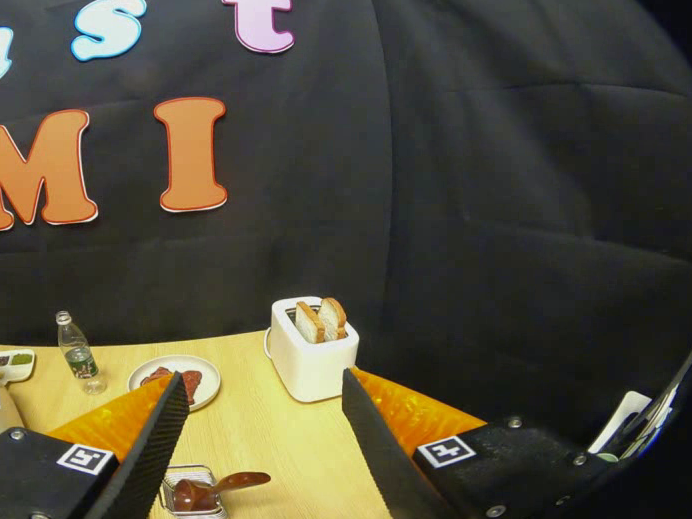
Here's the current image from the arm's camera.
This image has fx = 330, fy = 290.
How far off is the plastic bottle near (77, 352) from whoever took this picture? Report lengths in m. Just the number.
0.442
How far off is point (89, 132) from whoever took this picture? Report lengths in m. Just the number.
0.505
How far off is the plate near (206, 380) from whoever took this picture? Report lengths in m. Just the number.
0.601
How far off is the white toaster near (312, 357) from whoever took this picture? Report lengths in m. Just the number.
0.525
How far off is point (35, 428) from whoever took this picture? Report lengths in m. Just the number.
0.314
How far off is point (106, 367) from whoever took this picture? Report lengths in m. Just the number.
0.582
